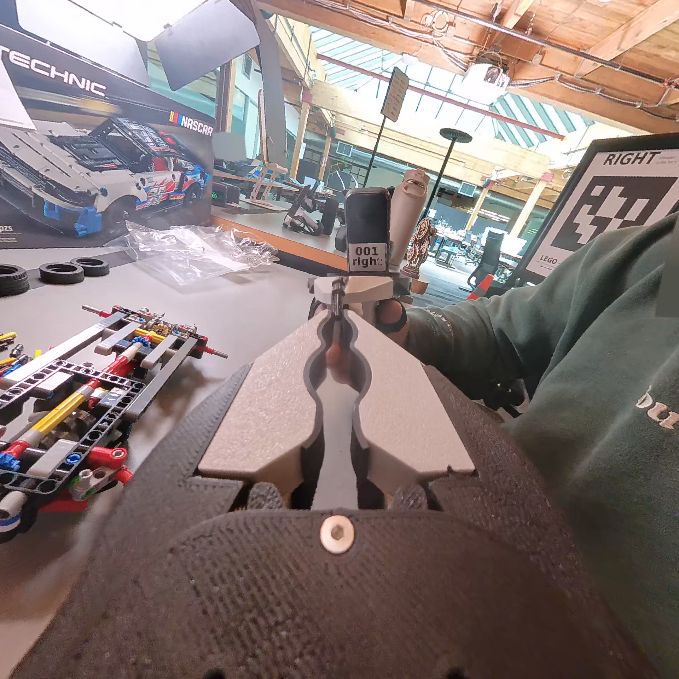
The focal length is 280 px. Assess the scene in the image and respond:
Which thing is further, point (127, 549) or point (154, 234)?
point (154, 234)

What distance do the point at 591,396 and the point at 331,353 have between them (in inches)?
8.74

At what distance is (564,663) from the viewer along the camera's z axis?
0.04 meters

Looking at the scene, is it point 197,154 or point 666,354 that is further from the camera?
point 197,154

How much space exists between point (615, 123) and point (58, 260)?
6358 mm

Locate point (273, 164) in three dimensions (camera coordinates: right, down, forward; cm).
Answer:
(-25.6, -68.1, 111.1)

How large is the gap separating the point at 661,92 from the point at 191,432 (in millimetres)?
6506

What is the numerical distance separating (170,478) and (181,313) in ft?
1.25

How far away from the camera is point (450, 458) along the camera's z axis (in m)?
0.07

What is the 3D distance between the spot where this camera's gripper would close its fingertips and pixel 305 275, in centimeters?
58.0

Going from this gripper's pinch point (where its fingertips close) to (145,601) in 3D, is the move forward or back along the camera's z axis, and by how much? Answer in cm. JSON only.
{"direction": "back", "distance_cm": 11.0}

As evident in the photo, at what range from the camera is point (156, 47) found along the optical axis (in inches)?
20.75

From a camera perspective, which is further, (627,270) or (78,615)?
(627,270)

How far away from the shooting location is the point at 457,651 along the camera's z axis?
0.04 m

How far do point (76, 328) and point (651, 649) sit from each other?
1.628ft

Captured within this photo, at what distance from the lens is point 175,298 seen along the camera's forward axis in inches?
16.64

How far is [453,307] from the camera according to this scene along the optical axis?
399 mm

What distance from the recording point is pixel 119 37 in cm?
49.3

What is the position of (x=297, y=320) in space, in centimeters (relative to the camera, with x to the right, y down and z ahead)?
(-7.0, -3.1, 47.4)

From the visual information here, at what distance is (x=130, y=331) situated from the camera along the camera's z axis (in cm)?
24.7

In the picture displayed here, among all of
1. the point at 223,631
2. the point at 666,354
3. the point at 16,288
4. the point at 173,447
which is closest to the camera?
the point at 223,631

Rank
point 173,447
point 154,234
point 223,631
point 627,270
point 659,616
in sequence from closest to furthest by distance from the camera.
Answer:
point 223,631
point 173,447
point 659,616
point 627,270
point 154,234

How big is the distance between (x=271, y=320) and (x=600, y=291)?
1.323ft

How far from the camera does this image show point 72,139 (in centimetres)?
42.0

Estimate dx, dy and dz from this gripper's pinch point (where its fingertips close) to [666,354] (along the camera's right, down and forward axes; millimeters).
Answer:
(242, 26, 58)

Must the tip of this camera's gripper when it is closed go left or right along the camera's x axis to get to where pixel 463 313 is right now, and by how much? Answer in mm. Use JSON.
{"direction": "right", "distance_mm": 167}

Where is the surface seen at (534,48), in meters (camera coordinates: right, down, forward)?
(2.612, -3.890, 3.815)
